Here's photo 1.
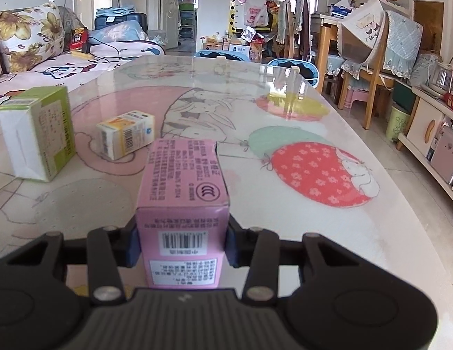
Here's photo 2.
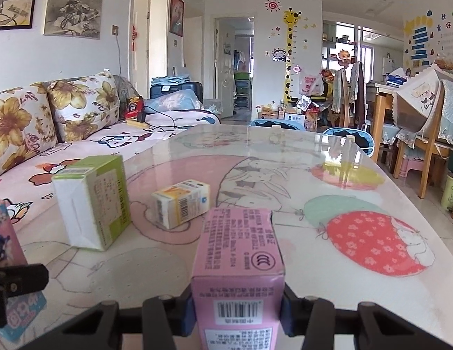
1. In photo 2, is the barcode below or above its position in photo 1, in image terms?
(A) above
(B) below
B
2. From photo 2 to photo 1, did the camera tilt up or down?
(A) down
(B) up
A
